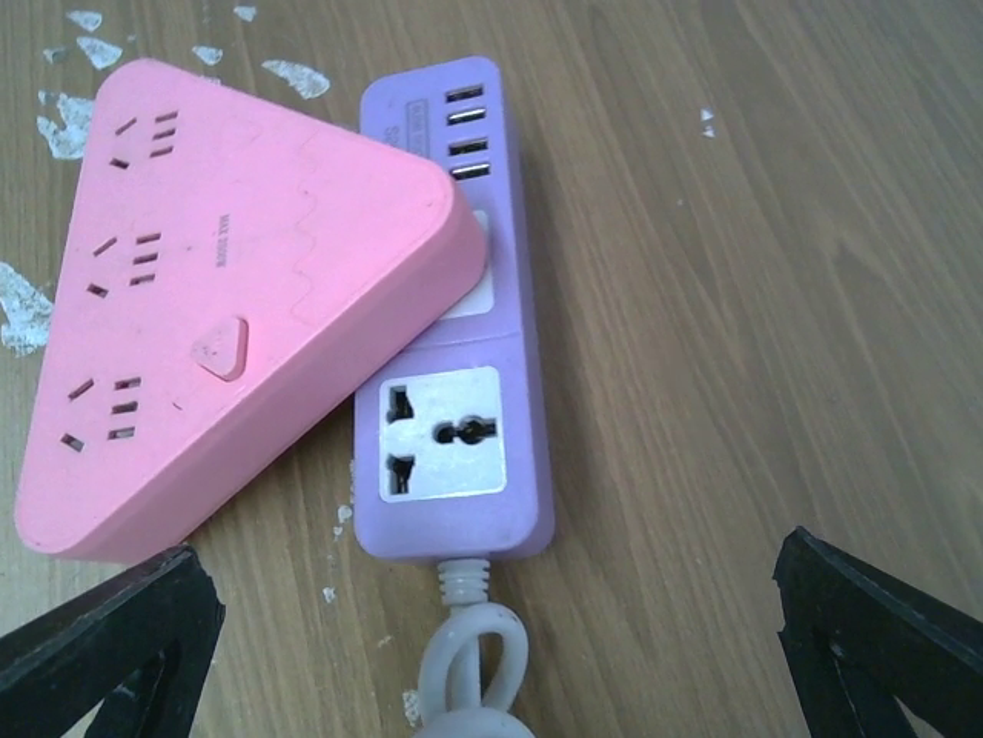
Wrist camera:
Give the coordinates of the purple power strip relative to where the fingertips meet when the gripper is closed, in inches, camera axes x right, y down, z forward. (-0.4, -0.5, 2.3)
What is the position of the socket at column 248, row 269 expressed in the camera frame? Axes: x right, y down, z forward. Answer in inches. (-2.4, -1.0, 5.9)
